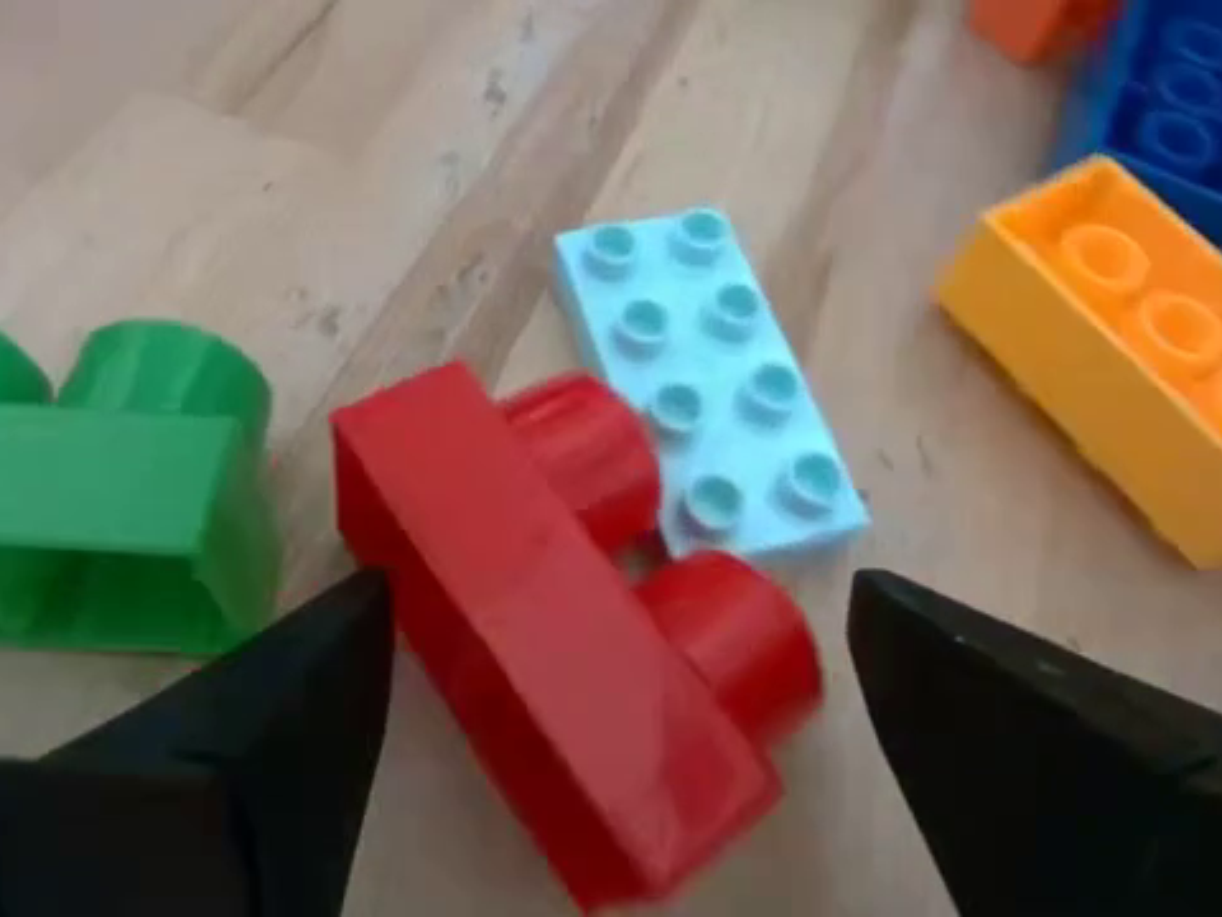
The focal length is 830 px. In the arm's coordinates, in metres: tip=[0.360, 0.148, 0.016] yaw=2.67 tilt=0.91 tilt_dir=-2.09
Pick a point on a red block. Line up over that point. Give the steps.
Red block: at (561, 640)
Spot straight below the gripper: (636, 603)
Offset right in the image ≈ -0.011 m
Offset up in the image ≈ -0.010 m
Image right, in the arm's axes = (cos(yaw), sin(yaw)) = (cos(2.67), sin(2.67)) = (-0.891, 0.454)
Image up, in the arm's axes = (-sin(yaw), cos(yaw)) = (-0.454, -0.891)
Move = offset right × image right + offset up × image up = -0.011 × (-0.891, 0.454) + (-0.010) × (-0.454, -0.891) = (0.014, 0.004) m
Goal = tip + move = (0.360, 0.148) + (0.014, 0.004) = (0.374, 0.152) m
Length of the move = √(0.014² + 0.004²) = 0.015 m
Lined up before moving (within 0.02 m)? 0.015 < 0.02, so yes
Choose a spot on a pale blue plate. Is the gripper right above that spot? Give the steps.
Pale blue plate: at (714, 383)
Spot straight below the gripper: (636, 603)
Offset right in the image ≈ 0.016 m
Offset up in the image ≈ 0.039 m
Image right, in the arm's axes = (cos(yaw), sin(yaw)) = (cos(2.67), sin(2.67)) = (-0.891, 0.454)
Image up, in the arm's axes = (-sin(yaw), cos(yaw)) = (-0.454, -0.891)
Move = offset right × image right + offset up × image up = 0.016 × (-0.891, 0.454) + 0.039 × (-0.454, -0.891) = (-0.032, -0.027) m
Goal = tip + move = (0.360, 0.148) + (-0.032, -0.027) = (0.328, 0.121) m
Length of the move = √((-0.032)² + (-0.027)²) = 0.042 m
Lined up (within 0.02 m)? 0.042 ≥ 0.02, so no
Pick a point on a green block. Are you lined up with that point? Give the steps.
Green block: at (1, 497)
Spot straight below the gripper: (636, 603)
Offset right in the image ≈ -0.073 m
Offset up in the image ≈ 0.003 m
Image right, in the arm's axes = (cos(yaw), sin(yaw)) = (cos(2.67), sin(2.67)) = (-0.891, 0.454)
Image up, in the arm's axes = (-sin(yaw), cos(yaw)) = (-0.454, -0.891)
Move = offset right × image right + offset up × image up = -0.073 × (-0.891, 0.454) + 0.003 × (-0.454, -0.891) = (0.064, -0.036) m
Goal = tip + move = (0.360, 0.148) + (0.064, -0.036) = (0.424, 0.112) m
Length of the move = √(0.064² + (-0.036)²) = 0.073 m
Lined up (within 0.02 m)? 0.073 ≥ 0.02, so no
